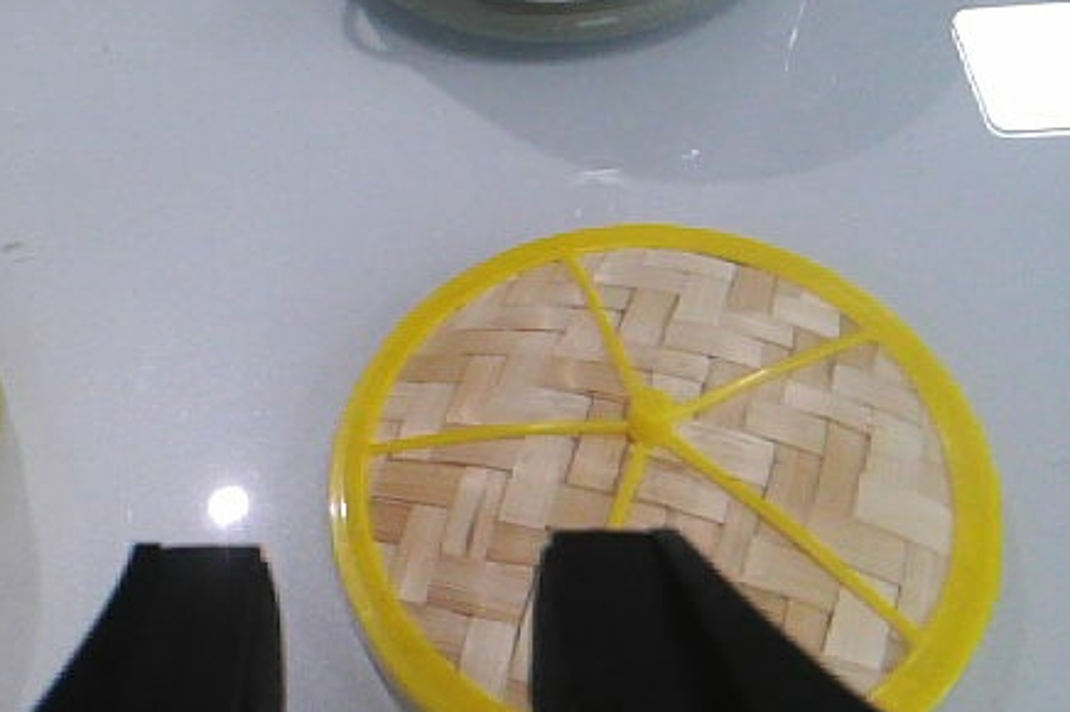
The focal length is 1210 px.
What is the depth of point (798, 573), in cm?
36.8
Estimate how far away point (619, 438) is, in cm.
39.4
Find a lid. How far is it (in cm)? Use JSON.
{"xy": [636, 376], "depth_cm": 40.6}
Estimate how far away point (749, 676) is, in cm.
8.2
